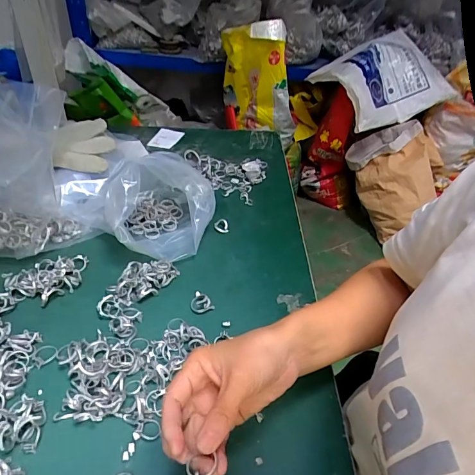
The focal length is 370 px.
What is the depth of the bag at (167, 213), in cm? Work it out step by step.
Edges: (104, 206), (215, 206)
Physical span ≈ 16.1 cm
Span in pixels = 215 − 104 = 111 px
Distance = focal length × physical span / span in pixels = 370 × 16.1 / 111 = 53.7 cm
